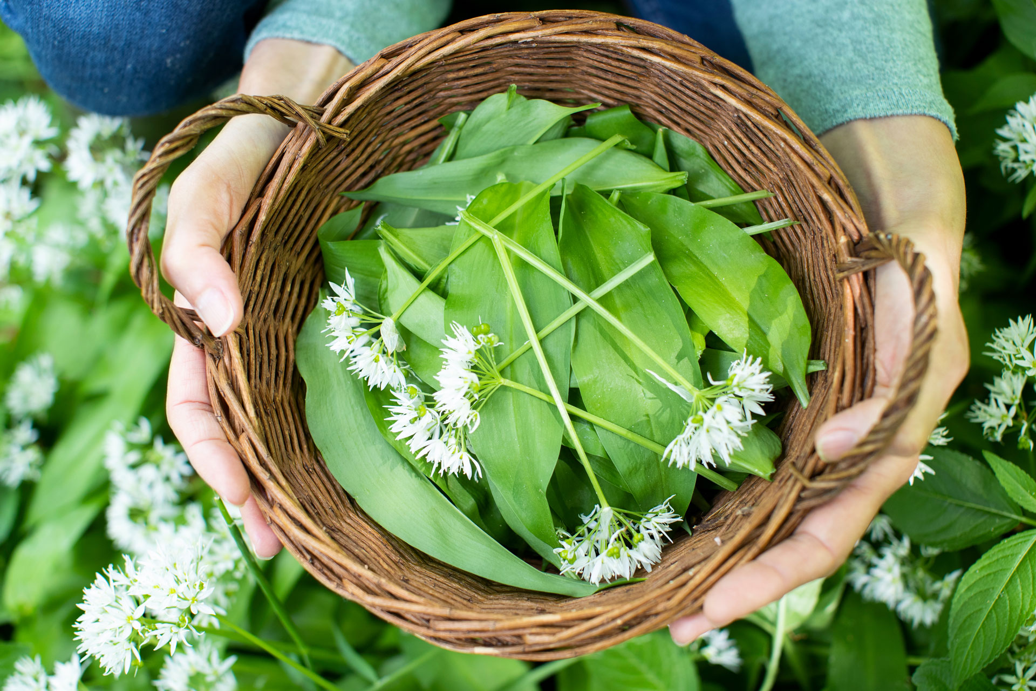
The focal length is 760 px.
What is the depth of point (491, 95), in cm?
37.6
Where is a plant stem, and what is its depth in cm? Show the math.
Location: (544, 363)
Endpoints: (494, 236), (604, 508)
Span in pixels = sqrt((604 - 494)^2 + (508 - 236)^2) = 293 px
Actual span ≈ 12.1 cm
Distance = focal length * actual span / span in pixels = 760 * 12.1 / 293 = 31.4 cm
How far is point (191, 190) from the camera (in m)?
0.311
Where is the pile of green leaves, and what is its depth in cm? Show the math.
Location: (546, 286)
Endpoints: (368, 510), (716, 166)
Span in pixels = sqrt((716 - 368)^2 + (510 - 166)^2) = 489 px
Actual span ≈ 21.4 cm
Distance = focal length * actual span / span in pixels = 760 * 21.4 / 489 = 33.3 cm
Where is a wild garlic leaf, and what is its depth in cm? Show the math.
Location: (514, 412)
Endpoints: (505, 182), (542, 555)
Span in pixels = sqrt((542 - 505)^2 + (555 - 182)^2) = 375 px
Actual span ≈ 16.0 cm
Distance = focal length * actual span / span in pixels = 760 * 16.0 / 375 = 32.4 cm
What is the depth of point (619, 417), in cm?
31.9
